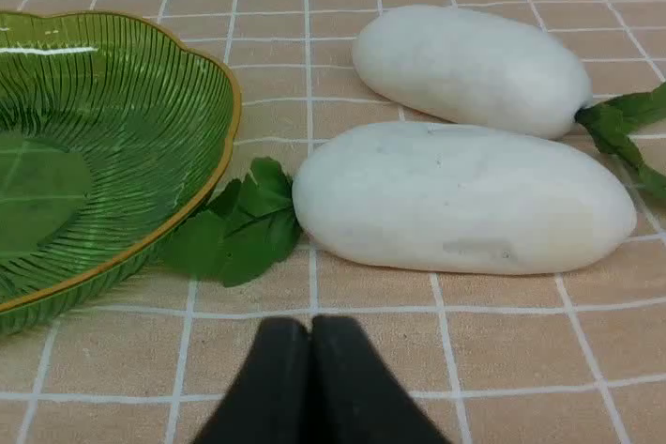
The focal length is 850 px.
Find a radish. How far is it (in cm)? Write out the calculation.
Pixel: (464, 64)
Endpoints: (353, 51), (644, 125)
Size in pixels = sqrt((644 - 353)^2 + (125 - 51)^2) = 300 px
Actual size ≈ 15.0 cm
Distance from the camera = focal length * actual size / size in pixels = 850 * 15.0 / 300 = 42.5 cm
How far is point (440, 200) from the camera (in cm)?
31.7
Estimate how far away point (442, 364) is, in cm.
30.4
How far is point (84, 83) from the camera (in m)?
0.452
